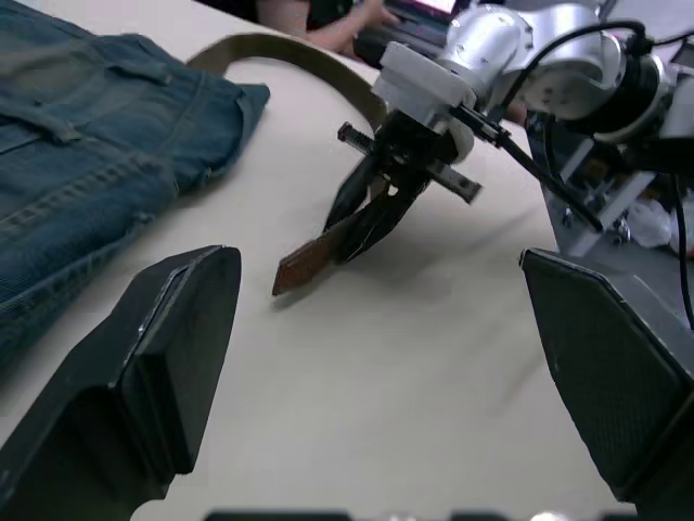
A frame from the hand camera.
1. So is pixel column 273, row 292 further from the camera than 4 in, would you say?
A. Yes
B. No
A.
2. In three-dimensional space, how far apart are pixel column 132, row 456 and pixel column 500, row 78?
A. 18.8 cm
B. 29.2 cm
B.
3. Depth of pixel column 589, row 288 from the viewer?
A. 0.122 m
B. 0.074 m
B.
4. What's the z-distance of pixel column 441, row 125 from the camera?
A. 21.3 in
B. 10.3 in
B.
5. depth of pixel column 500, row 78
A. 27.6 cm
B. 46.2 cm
A.
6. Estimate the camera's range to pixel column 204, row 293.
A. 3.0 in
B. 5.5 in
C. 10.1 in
A.
